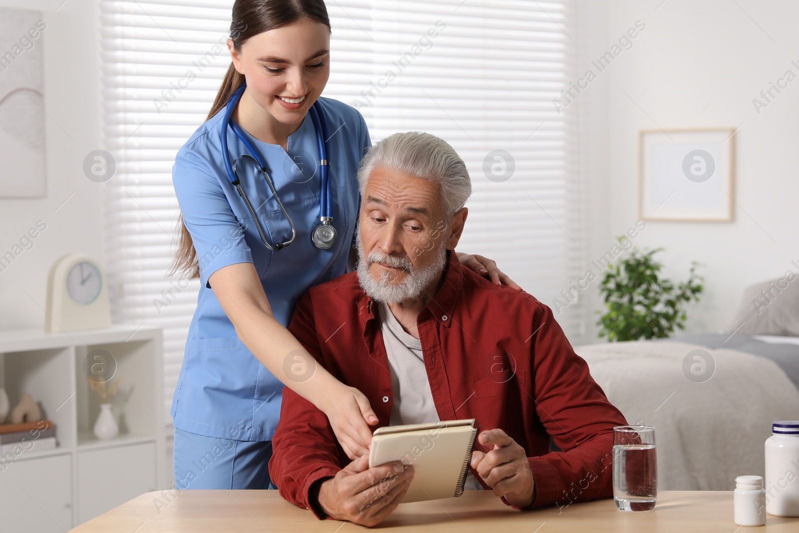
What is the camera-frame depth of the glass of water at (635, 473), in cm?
139.4
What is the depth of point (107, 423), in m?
3.428
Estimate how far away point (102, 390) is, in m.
3.521
